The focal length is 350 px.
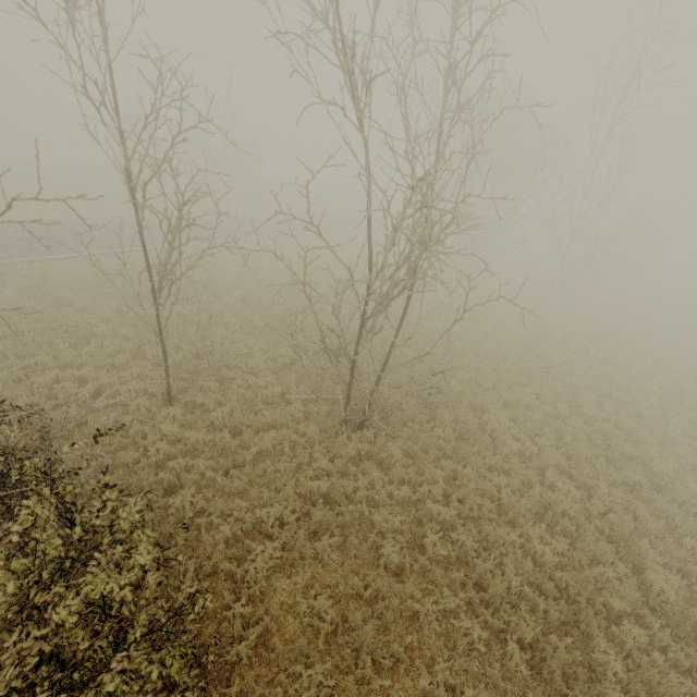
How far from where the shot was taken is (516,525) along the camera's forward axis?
816cm

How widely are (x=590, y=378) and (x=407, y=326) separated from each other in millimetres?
8036

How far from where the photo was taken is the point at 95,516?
3.82m

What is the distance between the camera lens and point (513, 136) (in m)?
29.3

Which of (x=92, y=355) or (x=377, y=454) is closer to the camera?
(x=377, y=454)

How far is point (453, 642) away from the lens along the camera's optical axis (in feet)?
20.3

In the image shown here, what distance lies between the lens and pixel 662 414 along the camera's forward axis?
1395 centimetres

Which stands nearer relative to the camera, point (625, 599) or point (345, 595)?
point (345, 595)

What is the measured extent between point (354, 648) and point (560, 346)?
16.1 metres

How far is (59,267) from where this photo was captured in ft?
53.6

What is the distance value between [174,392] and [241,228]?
66.0ft

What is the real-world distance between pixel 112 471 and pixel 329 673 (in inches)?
242

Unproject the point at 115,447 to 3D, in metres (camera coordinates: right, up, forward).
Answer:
(-5.60, -2.38, 8.40)

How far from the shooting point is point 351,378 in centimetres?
900

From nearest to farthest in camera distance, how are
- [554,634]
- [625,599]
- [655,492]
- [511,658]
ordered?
[511,658] → [554,634] → [625,599] → [655,492]

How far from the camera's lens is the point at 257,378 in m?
10.9

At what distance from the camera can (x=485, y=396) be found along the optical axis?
11883mm

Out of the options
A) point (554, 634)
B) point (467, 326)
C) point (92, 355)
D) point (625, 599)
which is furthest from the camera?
point (467, 326)

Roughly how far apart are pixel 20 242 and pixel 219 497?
61.9 feet

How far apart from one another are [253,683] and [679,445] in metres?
14.0

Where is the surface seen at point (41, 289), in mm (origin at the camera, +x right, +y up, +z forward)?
(-12673, 2454, 14406)

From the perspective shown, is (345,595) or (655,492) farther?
(655,492)
